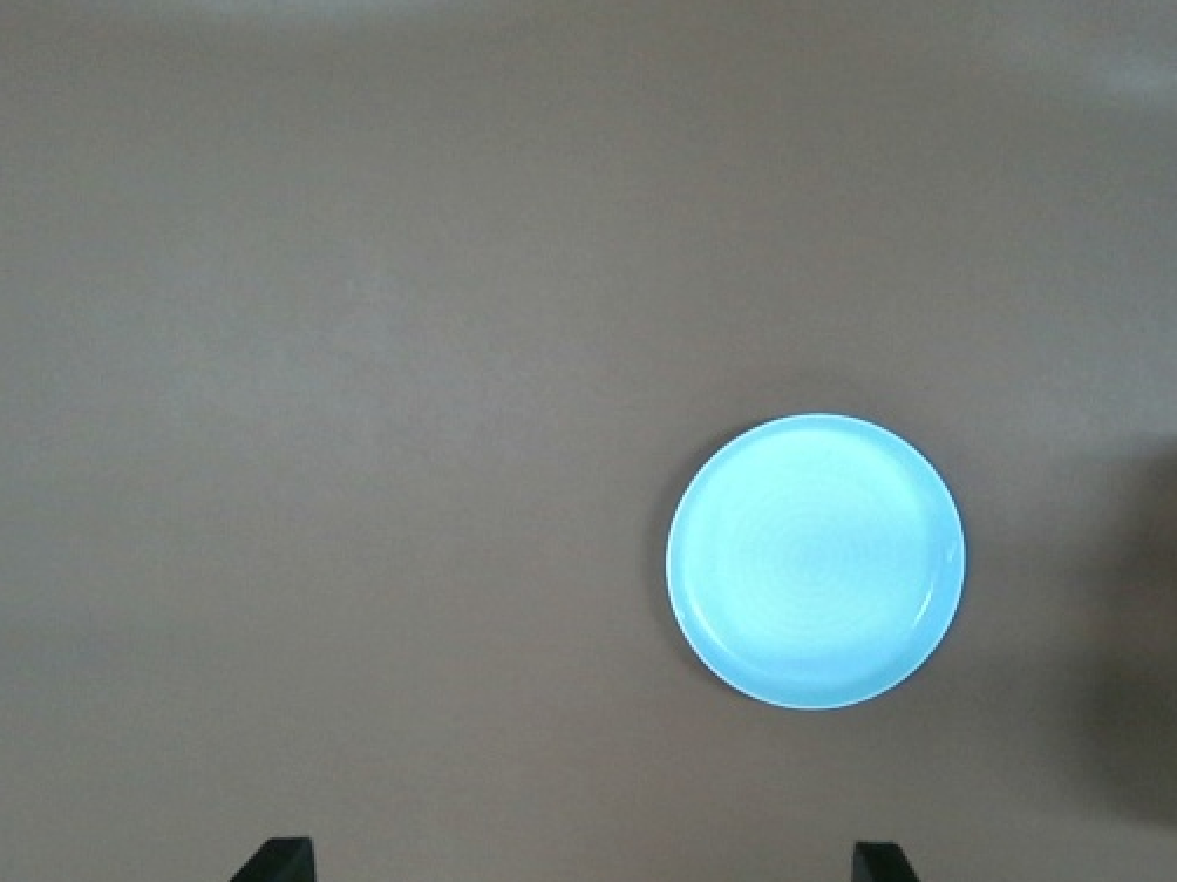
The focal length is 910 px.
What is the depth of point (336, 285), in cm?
57.3
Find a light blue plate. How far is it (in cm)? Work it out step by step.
Location: (817, 545)
Endpoints: (711, 666), (919, 457)
Span in pixels = √((919 - 711)² + (666 - 457)²) = 295 px
Physical span ≈ 18.5 cm
Distance = focal length × physical span / span in pixels = 910 × 18.5 / 295 = 57.1 cm
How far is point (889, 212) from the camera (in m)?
0.563
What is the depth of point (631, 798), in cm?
60.4
